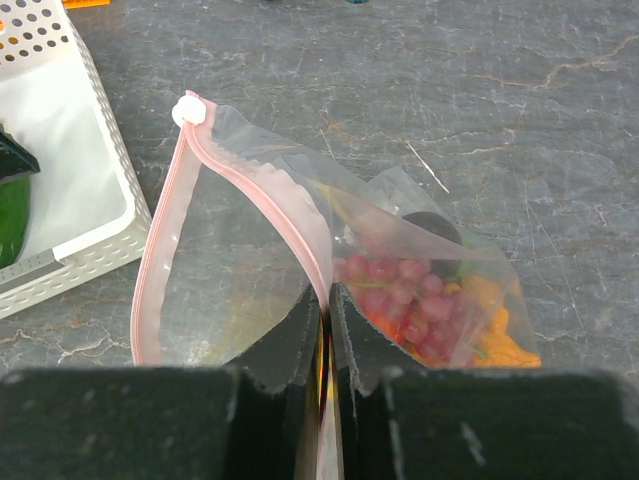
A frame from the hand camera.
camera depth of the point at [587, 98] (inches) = 17.8
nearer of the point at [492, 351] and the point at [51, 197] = point at [492, 351]
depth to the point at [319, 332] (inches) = 3.9
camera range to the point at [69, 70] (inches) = 18.8
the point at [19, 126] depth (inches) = 17.8
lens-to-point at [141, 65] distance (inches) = 19.0
